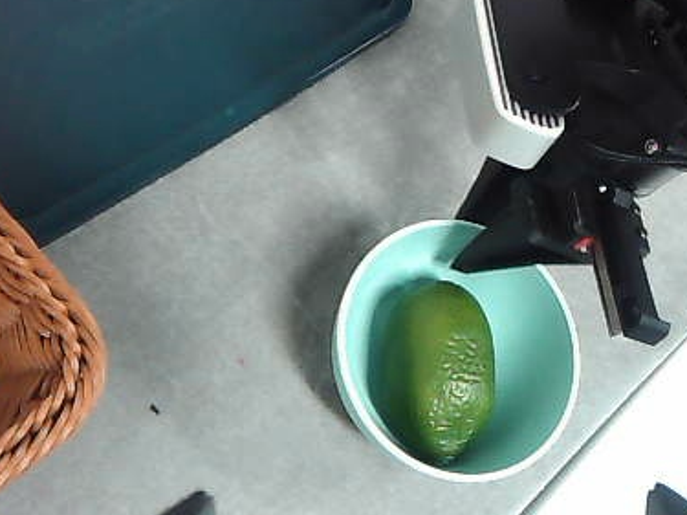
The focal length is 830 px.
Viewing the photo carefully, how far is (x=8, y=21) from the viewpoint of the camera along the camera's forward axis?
404mm

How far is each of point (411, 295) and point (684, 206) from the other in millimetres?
219

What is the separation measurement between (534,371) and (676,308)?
0.138m

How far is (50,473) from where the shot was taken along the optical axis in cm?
35.2

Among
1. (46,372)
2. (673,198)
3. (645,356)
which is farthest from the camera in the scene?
(673,198)

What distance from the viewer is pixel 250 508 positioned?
1.218ft

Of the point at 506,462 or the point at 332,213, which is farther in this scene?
the point at 332,213

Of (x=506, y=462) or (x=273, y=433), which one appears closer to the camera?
(x=506, y=462)

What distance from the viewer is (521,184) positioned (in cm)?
33.2

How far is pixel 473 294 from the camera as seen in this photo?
1.377 ft

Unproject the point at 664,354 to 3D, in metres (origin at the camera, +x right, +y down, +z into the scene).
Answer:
(0.187, 0.056, 0.469)

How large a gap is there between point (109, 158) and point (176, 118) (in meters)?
0.039

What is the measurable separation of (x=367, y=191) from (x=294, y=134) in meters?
0.047

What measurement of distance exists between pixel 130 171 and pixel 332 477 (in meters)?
0.169

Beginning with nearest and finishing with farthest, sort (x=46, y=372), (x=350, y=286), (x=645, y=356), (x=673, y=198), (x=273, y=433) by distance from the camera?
(x=46, y=372) < (x=350, y=286) < (x=273, y=433) < (x=645, y=356) < (x=673, y=198)

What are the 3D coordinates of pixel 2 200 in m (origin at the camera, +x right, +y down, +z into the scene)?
(-0.144, -0.024, 0.377)

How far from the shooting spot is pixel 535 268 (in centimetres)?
39.2

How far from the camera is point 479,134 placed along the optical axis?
273 mm

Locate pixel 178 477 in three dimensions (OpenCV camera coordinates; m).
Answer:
(-0.071, 0.096, 0.366)

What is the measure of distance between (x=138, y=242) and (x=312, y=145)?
10.3 cm

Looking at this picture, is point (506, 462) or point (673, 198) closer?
point (506, 462)

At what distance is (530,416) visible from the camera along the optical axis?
383 mm

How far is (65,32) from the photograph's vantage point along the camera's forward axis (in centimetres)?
41.1
